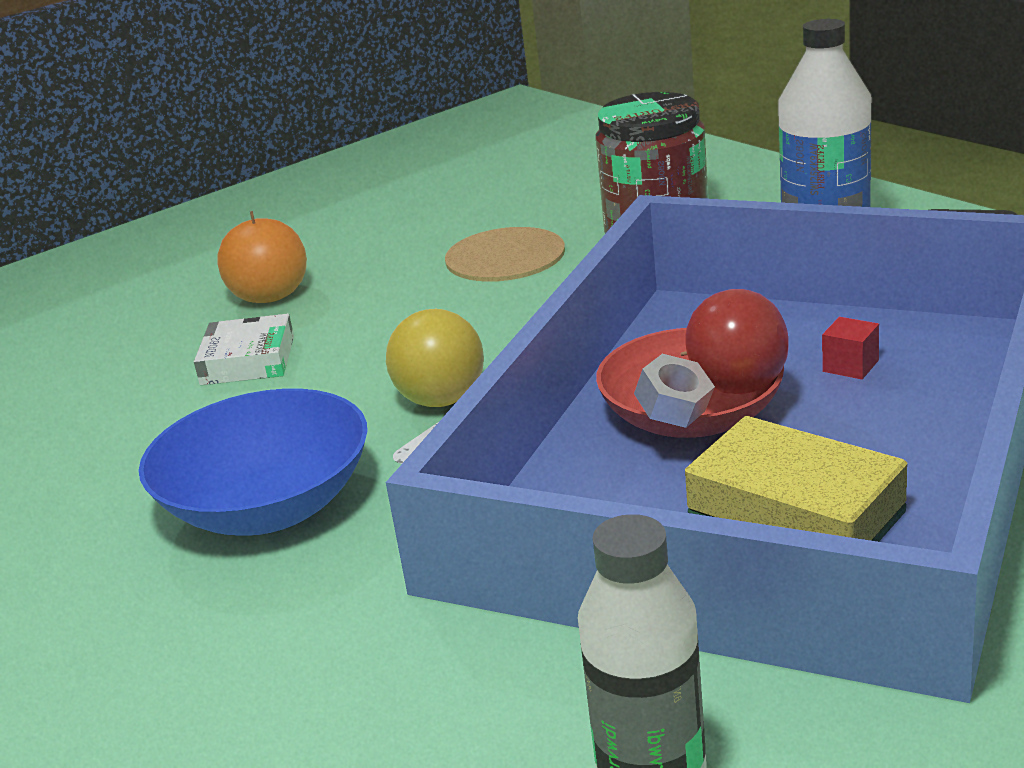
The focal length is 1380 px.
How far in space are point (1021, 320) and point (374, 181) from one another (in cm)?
71.9

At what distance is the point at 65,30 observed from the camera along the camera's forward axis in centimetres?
124.0

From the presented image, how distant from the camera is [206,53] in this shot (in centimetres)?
133.0

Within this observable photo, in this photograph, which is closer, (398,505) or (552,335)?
(398,505)

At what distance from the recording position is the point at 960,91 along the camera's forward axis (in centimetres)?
305.1

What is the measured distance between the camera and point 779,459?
77.3 centimetres

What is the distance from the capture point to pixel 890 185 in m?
1.192

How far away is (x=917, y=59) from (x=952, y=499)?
100.44 inches

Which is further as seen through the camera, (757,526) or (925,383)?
(925,383)

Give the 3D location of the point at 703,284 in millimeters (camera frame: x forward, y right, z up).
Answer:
(1040, 144, 75)

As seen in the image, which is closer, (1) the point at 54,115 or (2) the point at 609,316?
(2) the point at 609,316

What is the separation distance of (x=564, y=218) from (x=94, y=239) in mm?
451

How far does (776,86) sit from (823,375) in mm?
2819

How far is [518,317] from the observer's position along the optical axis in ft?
3.459

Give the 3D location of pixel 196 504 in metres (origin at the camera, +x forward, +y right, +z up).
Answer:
(0.859, -0.196, -0.075)

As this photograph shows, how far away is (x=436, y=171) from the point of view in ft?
4.454

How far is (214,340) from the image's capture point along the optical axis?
1033 mm
